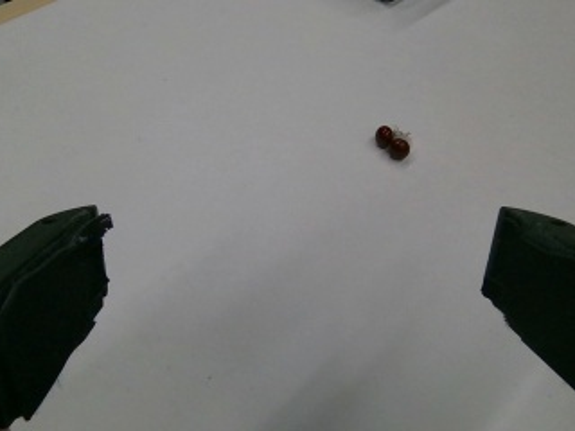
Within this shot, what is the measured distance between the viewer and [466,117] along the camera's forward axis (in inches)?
9.08

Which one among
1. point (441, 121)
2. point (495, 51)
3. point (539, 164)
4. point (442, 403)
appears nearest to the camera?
point (442, 403)

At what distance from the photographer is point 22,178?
22.3 centimetres

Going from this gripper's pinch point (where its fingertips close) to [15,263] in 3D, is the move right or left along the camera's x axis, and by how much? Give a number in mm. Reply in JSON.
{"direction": "left", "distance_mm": 50}

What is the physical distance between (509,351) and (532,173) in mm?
97

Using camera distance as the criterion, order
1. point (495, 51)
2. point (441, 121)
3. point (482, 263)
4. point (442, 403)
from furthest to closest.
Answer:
point (495, 51)
point (441, 121)
point (482, 263)
point (442, 403)

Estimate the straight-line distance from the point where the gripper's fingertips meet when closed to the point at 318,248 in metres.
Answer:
0.075

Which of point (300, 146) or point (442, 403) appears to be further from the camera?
point (300, 146)

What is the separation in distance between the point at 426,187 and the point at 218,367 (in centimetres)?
13.3

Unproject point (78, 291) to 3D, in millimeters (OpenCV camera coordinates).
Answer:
(-42, 15, 76)

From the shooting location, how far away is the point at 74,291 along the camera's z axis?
0.075 meters

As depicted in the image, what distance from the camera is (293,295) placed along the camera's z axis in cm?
17.2

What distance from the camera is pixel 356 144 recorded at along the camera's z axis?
223mm

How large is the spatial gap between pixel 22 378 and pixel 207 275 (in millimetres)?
119

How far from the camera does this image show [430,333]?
160mm

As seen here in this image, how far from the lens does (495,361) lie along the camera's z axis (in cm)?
15.3

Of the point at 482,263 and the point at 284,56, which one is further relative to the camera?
the point at 284,56

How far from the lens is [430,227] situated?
18.9 centimetres

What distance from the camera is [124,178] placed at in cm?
21.8

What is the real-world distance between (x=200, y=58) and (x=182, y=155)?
0.321 ft

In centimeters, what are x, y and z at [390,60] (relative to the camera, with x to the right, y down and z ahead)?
(6.9, -10.5, 26.7)

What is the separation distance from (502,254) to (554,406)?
0.315 ft

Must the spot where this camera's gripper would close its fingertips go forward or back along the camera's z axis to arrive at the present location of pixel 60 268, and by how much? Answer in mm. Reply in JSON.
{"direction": "back", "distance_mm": 42}

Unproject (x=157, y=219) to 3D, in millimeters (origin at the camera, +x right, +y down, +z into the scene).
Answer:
(-68, 2, 200)

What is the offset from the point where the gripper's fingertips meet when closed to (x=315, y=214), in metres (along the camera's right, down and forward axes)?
(0.010, -0.002, 0.084)

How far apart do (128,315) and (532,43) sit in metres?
0.299

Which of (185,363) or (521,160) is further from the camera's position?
(521,160)
